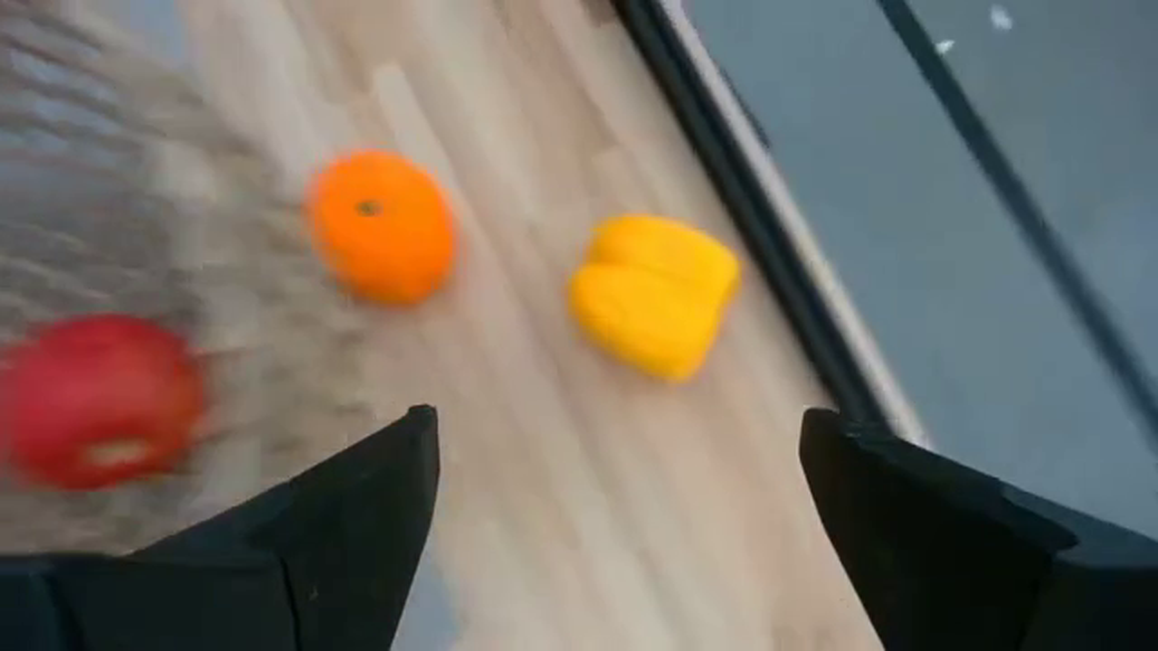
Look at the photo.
Query: Between the orange located at [375, 205] and the red apple, which has the smaller pixel column number, counting from the image's left edge: the orange located at [375, 205] or the red apple? Answer in JSON.
Result: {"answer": "the red apple"}
Query: If the yellow pepper located at [657, 277] were moved to the other side of the red apple, which way would it travel in the picture, left or right? Answer in JSON.
Result: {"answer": "left"}
Query: Which of the orange located at [375, 205] or the yellow pepper located at [657, 277] could be slid right, as the camera sees it, without getting any closer to the other? Answer in JSON.
Result: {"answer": "the yellow pepper"}
